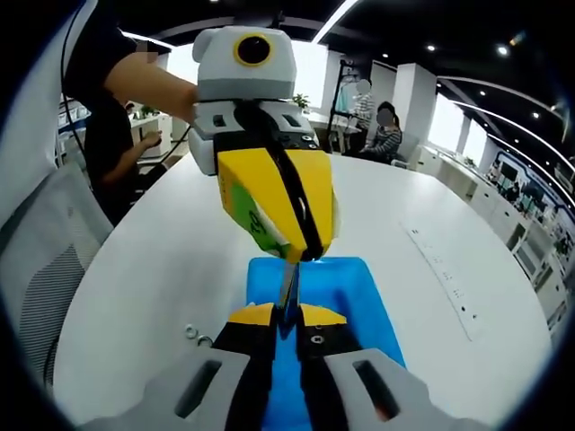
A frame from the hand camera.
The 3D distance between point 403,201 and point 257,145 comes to 20 inches.
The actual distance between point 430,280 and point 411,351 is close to 5 inches.
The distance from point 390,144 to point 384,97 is 117 inches.
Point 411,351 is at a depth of 6 inches.
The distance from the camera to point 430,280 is 9 inches.
